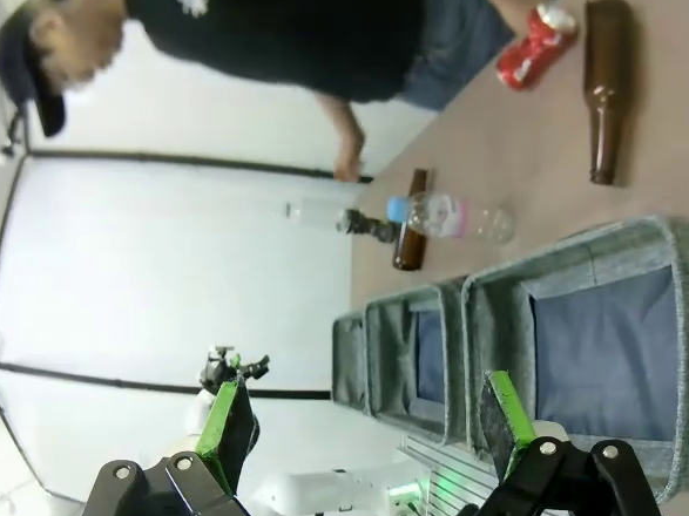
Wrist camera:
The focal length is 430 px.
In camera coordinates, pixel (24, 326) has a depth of 1282 mm.
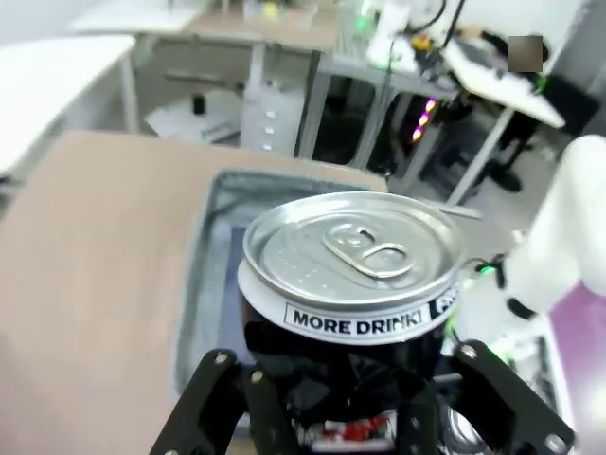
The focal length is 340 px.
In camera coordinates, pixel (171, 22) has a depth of 1084 mm.
